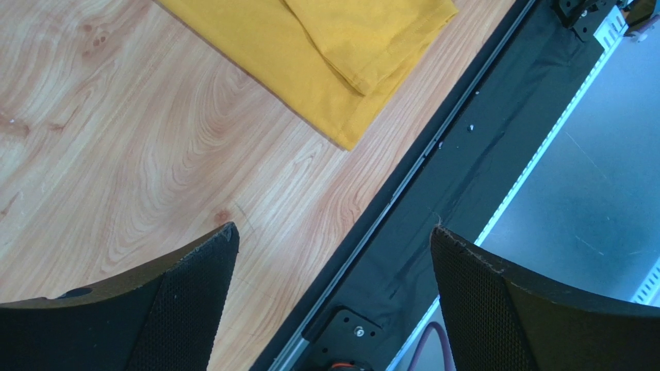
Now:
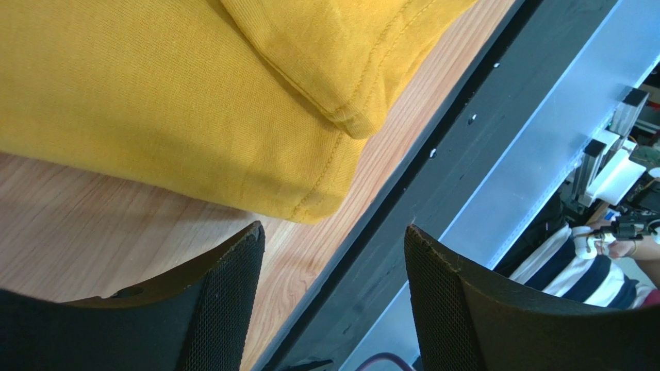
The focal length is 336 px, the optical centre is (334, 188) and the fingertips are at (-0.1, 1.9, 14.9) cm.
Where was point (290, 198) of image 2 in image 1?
[337, 123]
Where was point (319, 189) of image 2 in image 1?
[350, 122]
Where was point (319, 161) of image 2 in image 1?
[350, 108]
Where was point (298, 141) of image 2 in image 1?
[340, 96]
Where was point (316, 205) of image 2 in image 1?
[349, 132]
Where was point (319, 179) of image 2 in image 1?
[350, 116]
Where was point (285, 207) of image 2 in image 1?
[333, 129]
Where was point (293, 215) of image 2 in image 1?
[337, 135]
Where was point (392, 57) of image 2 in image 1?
[382, 64]
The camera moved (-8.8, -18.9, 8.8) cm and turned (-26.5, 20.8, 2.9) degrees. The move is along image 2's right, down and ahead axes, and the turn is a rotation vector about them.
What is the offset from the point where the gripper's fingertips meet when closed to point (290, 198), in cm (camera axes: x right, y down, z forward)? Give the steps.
Same point in image 1: (337, 123)
Lens distortion: small
With the camera's turn undone = (337, 123) rotated by (26.5, -20.8, -2.9) degrees = (182, -82)
Parallax in y = -82 − 198 = -280 px
Pixels from centre = -82 − 188 = -270 px
Depth = (focal length × move down − pixels from centre × move ahead) ÷ parallax = (336 × (-18.9) − (-270) × 8.8) ÷ (-280) = (-6350.4 − (-2376)) ÷ (-280) = -3974.4 ÷ (-280) = 14.2 cm
Right of the camera = (x − centre x) × depth ÷ focal length = (290 − 334) × 14.2 ÷ 336 = -1.9 cm
Down from the camera = (y − centre y) × depth ÷ focal length = (198 − 188) × 14.2 ÷ 336 = 0.4 cm
From the fingertips = (right, down, depth) − fingertips = (-1.9, 0.4, 14.2) − (-0.1, 1.9, 14.9) = (-1.8, -1.5, -0.7) cm
Between the fingers? maybe
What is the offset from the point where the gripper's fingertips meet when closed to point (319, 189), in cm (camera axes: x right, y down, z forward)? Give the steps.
Same point in image 1: (350, 122)
Lens distortion: small
With the camera's turn undone = (350, 122) rotated by (26.5, -20.8, -2.9) degrees = (200, -81)
Parallax in y = -81 − 189 = -270 px
Pixels from centre = -81 − 188 = -269 px
Depth = (focal length × move down − pixels from centre × move ahead) ÷ parallax = (336 × (-18.9) − (-269) × 8.8) ÷ (-270) = (-6350.4 − (-2367.2)) ÷ (-270) = -3983.2 ÷ (-270) = 14.8 cm
Right of the camera = (x − centre x) × depth ÷ focal length = (319 − 334) × 14.8 ÷ 336 = -0.7 cm
Down from the camera = (y − centre y) × depth ÷ focal length = (189 − 188) × 14.8 ÷ 336 = 0.0 cm
From the fingertips = (right, down, depth) − fingertips = (-0.7, 0.0, 14.8) − (-0.1, 1.9, 14.9) = (-0.6, -1.9, -0.1) cm
Between the fingers? maybe
